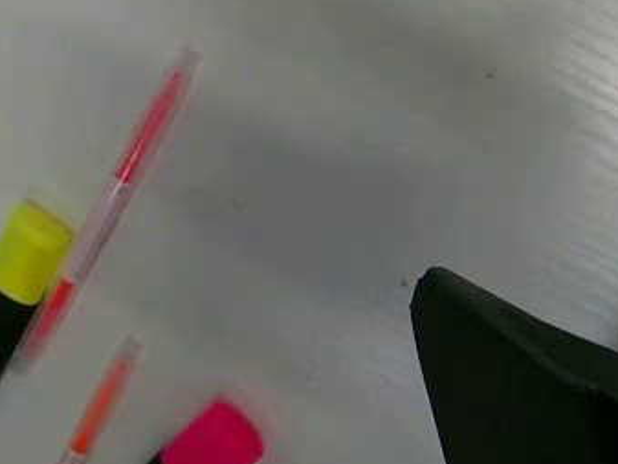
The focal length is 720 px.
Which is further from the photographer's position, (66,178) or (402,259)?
(66,178)

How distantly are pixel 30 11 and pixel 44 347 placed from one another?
0.136 metres

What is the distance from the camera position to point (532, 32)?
0.730 ft

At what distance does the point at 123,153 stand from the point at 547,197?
0.147m

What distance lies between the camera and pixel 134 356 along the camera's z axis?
0.282 meters

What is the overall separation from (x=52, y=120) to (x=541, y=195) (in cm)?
17.7

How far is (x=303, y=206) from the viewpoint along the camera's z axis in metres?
0.252

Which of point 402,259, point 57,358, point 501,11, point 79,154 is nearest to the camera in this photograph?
point 501,11

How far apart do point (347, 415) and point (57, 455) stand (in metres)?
0.129

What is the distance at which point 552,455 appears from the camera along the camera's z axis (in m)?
0.096

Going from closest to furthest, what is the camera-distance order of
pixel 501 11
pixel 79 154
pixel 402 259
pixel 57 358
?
1. pixel 501 11
2. pixel 402 259
3. pixel 79 154
4. pixel 57 358

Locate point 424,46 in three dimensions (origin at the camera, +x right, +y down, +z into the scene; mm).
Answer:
(36, -59, 231)

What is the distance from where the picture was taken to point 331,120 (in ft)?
0.797

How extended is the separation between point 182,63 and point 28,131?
0.072 meters

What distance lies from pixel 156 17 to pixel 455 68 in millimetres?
105

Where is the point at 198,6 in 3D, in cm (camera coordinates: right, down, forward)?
(-3.9, -7.9, 24.5)

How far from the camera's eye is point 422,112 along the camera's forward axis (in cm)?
23.5

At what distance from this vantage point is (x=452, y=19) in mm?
227

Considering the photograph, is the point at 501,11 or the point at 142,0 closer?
the point at 501,11

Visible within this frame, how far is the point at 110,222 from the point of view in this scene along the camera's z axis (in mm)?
269

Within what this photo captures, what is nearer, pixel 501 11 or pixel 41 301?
pixel 501 11

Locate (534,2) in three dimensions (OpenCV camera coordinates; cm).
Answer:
(6.7, -6.9, 22.1)

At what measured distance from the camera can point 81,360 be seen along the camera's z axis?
28.9 cm
